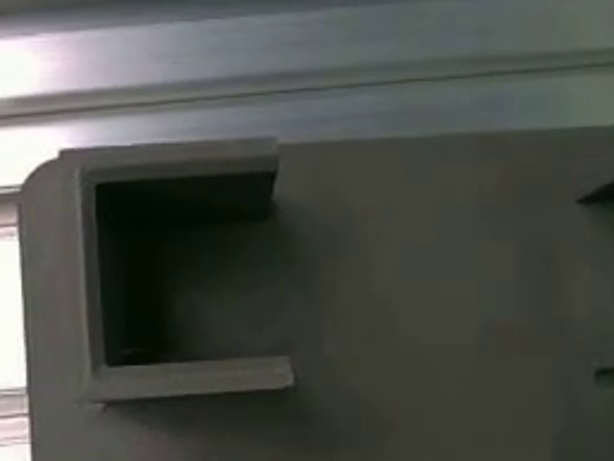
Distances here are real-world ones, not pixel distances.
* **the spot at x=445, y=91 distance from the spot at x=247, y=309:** 6 cm
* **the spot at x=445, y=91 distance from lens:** 20 cm
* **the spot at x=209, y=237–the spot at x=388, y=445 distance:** 5 cm
